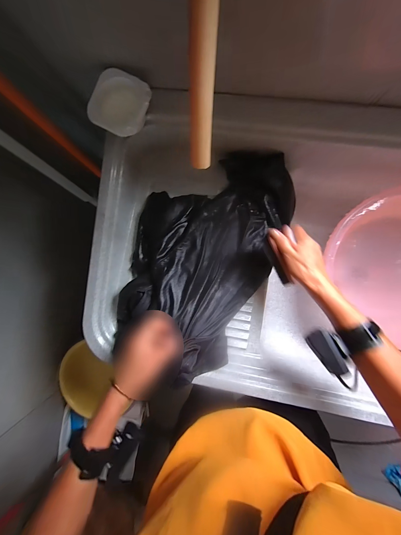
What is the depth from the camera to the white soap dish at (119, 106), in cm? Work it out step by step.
Opposite edges: (132, 75), (108, 131)
True span across the view ~ 10.7 cm
Span in the image = sqrt((132 - 108)**2 + (131 - 75)**2) = 61 px
Focal length ~ 220 px
Depth = focal length * true span / span in the image = 220 * 10.7 / 61 = 38.6 cm
